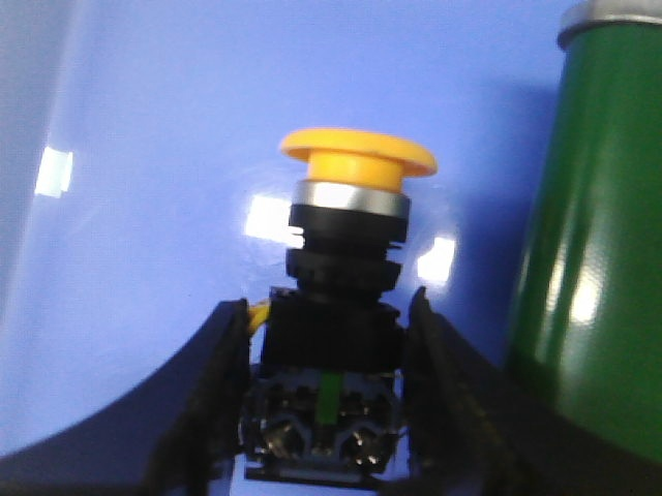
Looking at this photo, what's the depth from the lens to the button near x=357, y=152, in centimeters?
about 11.9 cm
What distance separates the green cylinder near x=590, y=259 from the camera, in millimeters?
about 109 mm
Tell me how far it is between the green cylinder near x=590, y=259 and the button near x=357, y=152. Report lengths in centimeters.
about 5.6 cm
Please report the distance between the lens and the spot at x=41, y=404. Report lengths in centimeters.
about 18.7 cm
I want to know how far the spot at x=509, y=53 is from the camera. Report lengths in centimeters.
about 17.9 cm
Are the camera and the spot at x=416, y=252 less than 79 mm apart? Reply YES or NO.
NO
